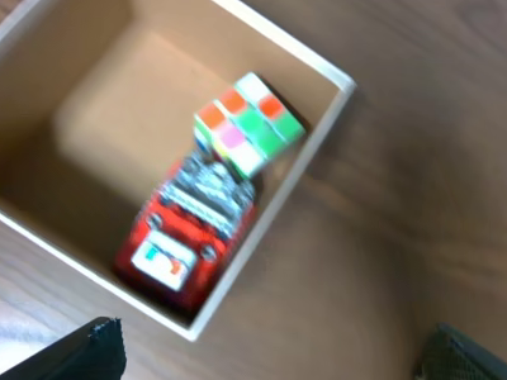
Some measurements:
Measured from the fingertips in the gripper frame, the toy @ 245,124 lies 1.8 cm to the left, 0.1 cm up and 21.4 cm forward.
